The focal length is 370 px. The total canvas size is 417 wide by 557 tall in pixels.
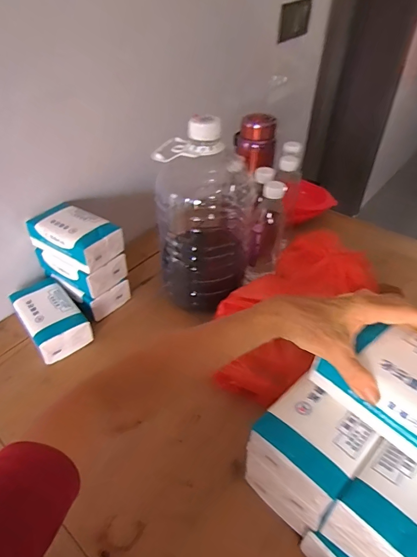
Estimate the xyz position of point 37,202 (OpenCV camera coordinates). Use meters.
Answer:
(-0.405, -0.179, 0.838)

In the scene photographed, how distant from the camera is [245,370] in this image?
55.0cm

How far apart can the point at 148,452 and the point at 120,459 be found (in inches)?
1.52

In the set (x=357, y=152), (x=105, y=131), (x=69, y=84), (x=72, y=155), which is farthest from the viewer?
(x=357, y=152)

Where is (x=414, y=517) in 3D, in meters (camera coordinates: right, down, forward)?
(0.162, 0.190, 0.297)

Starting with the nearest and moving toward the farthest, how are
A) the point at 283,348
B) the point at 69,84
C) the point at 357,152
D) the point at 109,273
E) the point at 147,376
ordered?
the point at 147,376
the point at 283,348
the point at 109,273
the point at 69,84
the point at 357,152

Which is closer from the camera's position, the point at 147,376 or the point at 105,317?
the point at 147,376

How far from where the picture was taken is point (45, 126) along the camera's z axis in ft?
2.528

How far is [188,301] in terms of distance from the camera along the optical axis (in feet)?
2.292

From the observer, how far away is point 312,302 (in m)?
0.342

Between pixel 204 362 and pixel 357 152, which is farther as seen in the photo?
pixel 357 152

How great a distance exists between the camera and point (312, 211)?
36.07 inches

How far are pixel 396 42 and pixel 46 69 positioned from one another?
77.24 inches

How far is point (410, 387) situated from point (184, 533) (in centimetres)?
31.5

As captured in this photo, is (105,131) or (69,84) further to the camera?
(105,131)

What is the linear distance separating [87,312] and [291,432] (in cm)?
45.6

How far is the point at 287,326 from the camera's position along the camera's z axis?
1.136 ft

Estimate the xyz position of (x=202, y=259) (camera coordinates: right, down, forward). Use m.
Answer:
(-0.013, -0.033, 0.663)

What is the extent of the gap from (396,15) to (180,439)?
2.278m

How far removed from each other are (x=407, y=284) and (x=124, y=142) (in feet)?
2.713

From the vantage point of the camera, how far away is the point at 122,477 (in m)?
0.466

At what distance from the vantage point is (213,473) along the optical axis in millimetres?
489

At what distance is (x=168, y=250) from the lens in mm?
675
